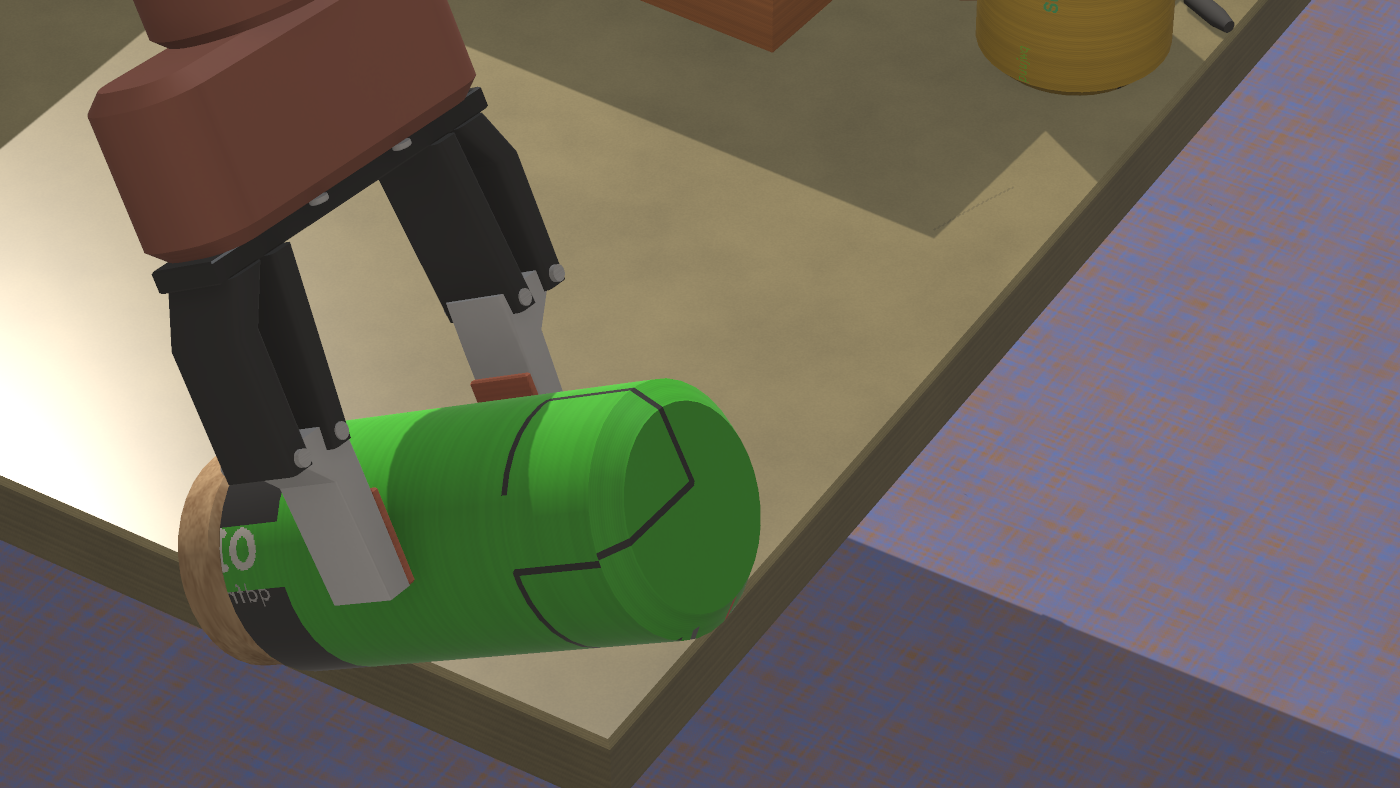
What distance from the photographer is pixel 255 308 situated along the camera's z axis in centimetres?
101.1

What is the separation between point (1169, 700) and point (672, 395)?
4.377 ft

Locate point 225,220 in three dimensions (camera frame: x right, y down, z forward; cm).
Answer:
(-11.1, -4.1, 100.2)

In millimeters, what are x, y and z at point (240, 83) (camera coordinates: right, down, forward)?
(-108, -73, 1007)

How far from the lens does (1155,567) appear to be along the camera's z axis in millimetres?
2409

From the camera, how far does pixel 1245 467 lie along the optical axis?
2.473 m

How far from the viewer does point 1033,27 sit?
1.511m

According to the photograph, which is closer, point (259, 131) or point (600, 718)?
point (259, 131)

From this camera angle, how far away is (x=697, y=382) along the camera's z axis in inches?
55.64

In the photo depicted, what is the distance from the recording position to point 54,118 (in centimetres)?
152.7

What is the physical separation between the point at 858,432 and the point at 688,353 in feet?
0.226

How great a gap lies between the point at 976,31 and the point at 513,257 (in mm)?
497

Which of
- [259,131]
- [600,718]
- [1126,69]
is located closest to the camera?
[259,131]

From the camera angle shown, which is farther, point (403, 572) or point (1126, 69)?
point (1126, 69)

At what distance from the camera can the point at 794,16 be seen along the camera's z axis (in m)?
1.558

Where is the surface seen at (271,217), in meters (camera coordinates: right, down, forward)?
(-0.102, -0.042, 1.013)

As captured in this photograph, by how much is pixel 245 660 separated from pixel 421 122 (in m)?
0.156

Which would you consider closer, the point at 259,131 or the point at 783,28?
the point at 259,131

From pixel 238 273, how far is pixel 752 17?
565 mm

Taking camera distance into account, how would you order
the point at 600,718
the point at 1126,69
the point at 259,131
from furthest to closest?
the point at 1126,69
the point at 600,718
the point at 259,131

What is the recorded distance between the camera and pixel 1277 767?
2288mm

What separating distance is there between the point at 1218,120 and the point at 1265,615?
45.9 centimetres

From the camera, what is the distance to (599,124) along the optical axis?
1.522 m
